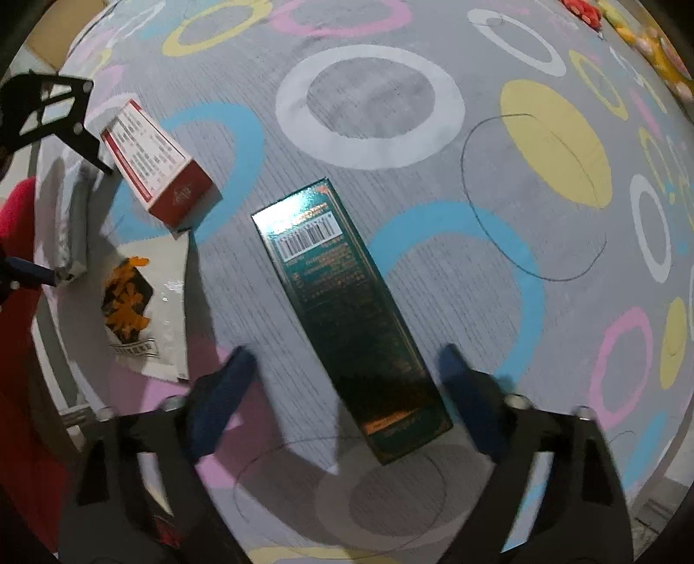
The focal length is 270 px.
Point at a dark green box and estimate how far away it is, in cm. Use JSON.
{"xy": [345, 308], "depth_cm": 9.9}
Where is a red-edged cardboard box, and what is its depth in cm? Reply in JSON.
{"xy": [162, 175], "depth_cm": 9.5}
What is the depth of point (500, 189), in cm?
11.9
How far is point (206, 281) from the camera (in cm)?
11.6
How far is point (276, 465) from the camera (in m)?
0.108
